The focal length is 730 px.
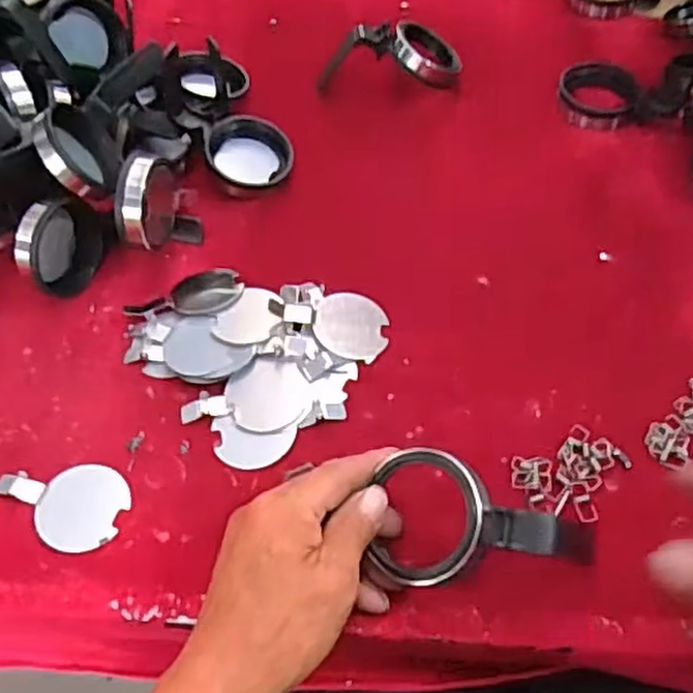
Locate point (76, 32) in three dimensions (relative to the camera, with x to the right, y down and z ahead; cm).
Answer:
(-21.6, -25.0, 58.5)

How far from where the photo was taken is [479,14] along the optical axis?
730 mm

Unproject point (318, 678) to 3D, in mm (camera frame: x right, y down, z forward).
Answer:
(-17, 201, 445)

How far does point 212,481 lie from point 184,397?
6.4cm

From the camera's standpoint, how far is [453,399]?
0.48m

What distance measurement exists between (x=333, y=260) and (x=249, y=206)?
0.280 feet

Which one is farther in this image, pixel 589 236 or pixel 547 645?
pixel 589 236

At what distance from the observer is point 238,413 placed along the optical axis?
0.47 meters

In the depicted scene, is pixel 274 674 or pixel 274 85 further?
pixel 274 85

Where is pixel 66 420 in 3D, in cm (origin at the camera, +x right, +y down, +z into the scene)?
(-18.3, 4.8, 47.8)

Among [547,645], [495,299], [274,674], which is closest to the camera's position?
[274,674]

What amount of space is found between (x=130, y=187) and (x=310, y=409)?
0.627 feet

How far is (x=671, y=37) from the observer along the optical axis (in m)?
0.68

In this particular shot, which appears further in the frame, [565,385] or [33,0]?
[33,0]

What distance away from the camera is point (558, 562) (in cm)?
41.2

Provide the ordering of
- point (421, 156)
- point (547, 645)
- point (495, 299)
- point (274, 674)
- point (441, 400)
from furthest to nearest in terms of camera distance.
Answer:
point (421, 156) → point (495, 299) → point (441, 400) → point (547, 645) → point (274, 674)

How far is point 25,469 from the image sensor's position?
453 mm

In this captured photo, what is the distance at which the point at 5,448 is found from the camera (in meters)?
0.46

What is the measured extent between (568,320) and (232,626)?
12.37 inches

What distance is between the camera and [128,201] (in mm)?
491

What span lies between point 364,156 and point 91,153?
0.22 meters

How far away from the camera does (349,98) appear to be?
26.19 inches

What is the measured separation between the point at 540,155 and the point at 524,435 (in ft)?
0.89
